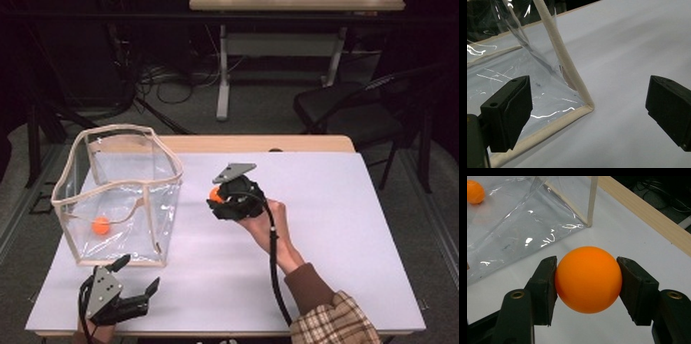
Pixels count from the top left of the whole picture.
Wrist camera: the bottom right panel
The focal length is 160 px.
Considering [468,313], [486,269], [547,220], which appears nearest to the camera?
[468,313]

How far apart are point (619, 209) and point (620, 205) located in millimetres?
15

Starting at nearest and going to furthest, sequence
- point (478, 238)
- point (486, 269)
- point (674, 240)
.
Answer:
point (486, 269), point (478, 238), point (674, 240)

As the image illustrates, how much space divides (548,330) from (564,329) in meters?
0.02

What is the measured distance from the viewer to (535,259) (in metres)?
0.25

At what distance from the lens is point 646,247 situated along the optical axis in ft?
0.99

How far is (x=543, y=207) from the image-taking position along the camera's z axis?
320mm

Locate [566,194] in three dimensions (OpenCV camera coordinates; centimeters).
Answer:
(-3.0, -15.1, 35.3)

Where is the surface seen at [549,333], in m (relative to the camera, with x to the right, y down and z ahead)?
(-0.038, 0.094, 0.198)

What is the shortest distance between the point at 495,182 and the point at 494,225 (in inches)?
5.19

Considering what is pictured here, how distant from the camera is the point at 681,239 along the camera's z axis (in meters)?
0.36

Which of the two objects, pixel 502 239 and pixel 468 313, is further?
pixel 502 239

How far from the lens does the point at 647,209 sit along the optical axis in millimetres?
401

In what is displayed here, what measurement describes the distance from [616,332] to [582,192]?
11.97 inches

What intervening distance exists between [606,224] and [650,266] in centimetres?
11.7

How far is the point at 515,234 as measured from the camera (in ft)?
0.90

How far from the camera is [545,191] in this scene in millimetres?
349

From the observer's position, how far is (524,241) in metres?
0.27

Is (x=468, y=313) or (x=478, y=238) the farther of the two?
(x=478, y=238)

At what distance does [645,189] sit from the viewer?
1.58 meters

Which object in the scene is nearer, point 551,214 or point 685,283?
point 685,283

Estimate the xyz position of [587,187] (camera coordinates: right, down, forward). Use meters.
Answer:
(0.021, -0.178, 0.380)

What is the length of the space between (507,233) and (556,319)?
173mm
